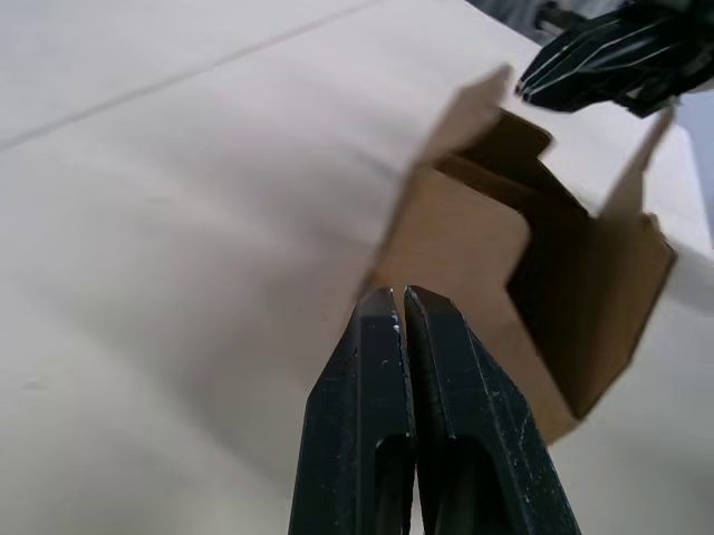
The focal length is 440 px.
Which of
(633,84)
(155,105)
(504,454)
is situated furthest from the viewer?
(155,105)

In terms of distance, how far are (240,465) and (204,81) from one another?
0.733ft

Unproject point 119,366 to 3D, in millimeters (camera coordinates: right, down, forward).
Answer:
(-77, 32, 141)

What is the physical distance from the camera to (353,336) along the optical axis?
7.3 cm

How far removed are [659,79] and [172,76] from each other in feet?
0.811

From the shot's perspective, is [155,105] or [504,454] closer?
[504,454]

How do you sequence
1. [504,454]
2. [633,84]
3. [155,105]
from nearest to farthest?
[504,454] → [633,84] → [155,105]

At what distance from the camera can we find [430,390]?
0.211 ft

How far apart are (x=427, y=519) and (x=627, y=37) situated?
0.180 meters

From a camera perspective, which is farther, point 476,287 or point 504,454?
point 476,287

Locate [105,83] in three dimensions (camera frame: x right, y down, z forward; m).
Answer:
(-0.138, -0.100, 0.237)

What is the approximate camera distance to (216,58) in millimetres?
282

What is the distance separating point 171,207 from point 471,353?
16.6 cm

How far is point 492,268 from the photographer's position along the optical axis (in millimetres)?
115

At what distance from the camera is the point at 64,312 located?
0.488ft

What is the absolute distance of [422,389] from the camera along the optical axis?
67mm

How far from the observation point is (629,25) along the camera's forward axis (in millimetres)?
165

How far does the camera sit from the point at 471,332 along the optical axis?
73 millimetres

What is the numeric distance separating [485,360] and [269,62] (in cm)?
29.2

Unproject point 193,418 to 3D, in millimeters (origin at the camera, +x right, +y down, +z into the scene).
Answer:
(-51, 48, 136)

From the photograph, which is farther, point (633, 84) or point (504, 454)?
point (633, 84)

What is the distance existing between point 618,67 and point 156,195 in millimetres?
194

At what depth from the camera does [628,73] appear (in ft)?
0.534
